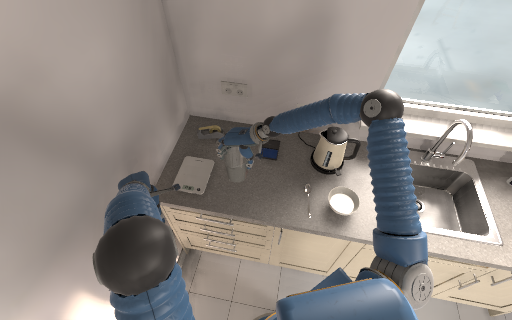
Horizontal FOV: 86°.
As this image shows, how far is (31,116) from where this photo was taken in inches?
27.40

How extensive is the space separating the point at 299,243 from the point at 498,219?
0.972m

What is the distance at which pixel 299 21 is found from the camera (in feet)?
3.821

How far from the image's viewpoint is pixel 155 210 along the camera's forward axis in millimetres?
476

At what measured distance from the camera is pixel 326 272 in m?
1.835

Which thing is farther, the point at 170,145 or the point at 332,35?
the point at 170,145

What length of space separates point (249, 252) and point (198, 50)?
50.19 inches

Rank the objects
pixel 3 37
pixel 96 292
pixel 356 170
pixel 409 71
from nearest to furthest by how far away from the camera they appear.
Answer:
pixel 3 37 → pixel 96 292 → pixel 356 170 → pixel 409 71

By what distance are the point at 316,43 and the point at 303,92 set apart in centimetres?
27.4

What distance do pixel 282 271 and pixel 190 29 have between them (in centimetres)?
170.2

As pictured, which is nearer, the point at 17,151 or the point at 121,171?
the point at 17,151

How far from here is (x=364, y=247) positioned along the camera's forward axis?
4.646 ft

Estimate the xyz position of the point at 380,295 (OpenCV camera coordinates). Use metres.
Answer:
(0.197, 0.214, 0.435)

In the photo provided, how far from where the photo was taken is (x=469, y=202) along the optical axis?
57.67 inches

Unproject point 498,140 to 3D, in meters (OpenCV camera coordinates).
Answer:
(1.248, -0.100, 1.419)

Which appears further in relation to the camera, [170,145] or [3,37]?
[170,145]

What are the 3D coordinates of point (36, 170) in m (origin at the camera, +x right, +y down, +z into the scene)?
(-0.585, 0.028, 0.735)

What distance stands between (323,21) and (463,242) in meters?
1.170

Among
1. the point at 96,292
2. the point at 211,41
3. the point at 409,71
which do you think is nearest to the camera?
the point at 96,292

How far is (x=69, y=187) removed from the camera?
2.819ft

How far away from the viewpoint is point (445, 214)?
1534mm

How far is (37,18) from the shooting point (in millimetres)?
670

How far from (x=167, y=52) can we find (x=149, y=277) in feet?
4.022
